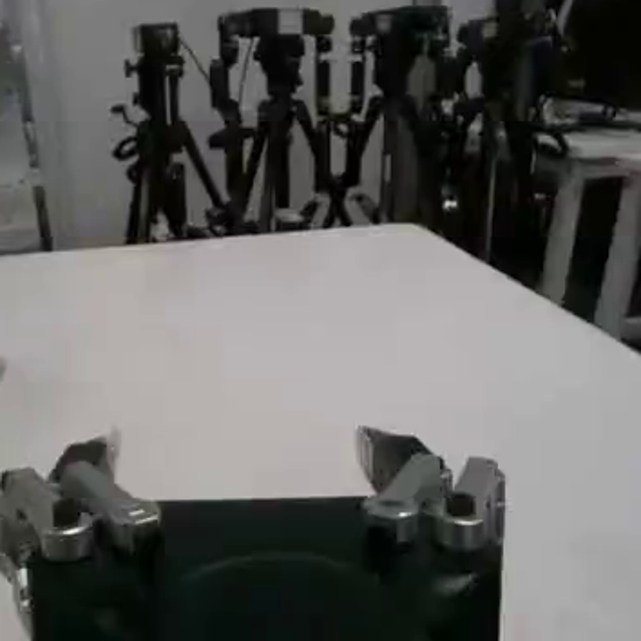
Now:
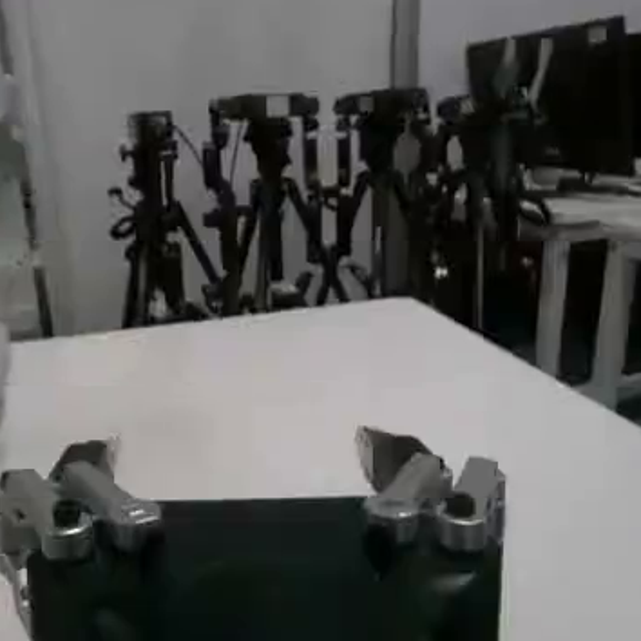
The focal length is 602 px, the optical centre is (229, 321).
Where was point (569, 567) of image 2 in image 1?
[553, 484]
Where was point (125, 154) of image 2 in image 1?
[130, 69]
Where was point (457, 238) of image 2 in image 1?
[468, 171]
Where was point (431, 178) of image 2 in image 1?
[447, 106]
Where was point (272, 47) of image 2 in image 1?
out of view
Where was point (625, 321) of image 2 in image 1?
[634, 261]
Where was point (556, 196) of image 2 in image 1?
[575, 131]
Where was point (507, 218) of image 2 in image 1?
[523, 151]
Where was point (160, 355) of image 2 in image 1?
[158, 273]
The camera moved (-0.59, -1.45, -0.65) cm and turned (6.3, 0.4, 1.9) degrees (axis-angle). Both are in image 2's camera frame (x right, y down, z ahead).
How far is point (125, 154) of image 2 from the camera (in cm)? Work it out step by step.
Match in image 1: (130, 69)
Lens distortion: small
Corrected for the turn = (130, 69) rotated by (-6.3, -0.4, -1.9) degrees = (123, 147)
Shift in y = 147 − 154 = -7 px, too small to triangulate
Depth by eye ≈ 122.4 cm
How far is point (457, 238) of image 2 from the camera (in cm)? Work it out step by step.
Match in image 1: (468, 171)
Lens distortion: small
Corrected for the turn = (468, 171) rotated by (-6.3, -0.4, -1.9) degrees = (454, 232)
Shift in y = 232 − 238 = -6 px, too small to triangulate
Depth by eye ≈ 146.2 cm
